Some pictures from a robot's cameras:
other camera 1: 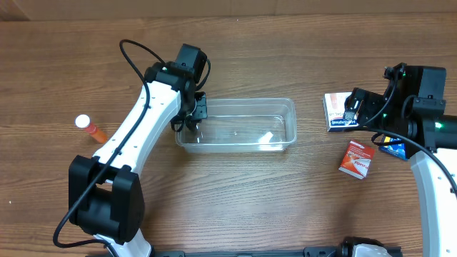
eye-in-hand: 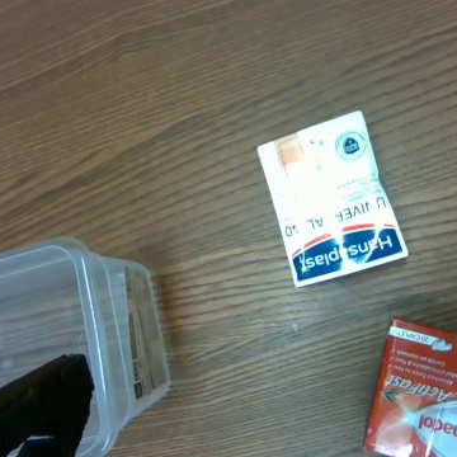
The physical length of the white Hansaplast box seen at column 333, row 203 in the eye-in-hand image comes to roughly 4.2 in.
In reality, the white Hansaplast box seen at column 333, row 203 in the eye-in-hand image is 3.0 in wide.
